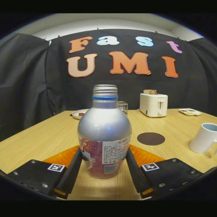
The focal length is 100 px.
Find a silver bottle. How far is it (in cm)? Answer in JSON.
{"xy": [104, 131], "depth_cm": 9.7}
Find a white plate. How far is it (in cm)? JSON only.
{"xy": [79, 113], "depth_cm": 65.4}
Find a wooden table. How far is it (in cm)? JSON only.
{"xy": [46, 140], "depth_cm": 31.4}
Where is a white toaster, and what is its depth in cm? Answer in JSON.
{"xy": [153, 104], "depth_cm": 52.4}
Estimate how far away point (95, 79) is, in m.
0.879
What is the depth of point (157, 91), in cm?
78.3
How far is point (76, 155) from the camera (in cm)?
11.1
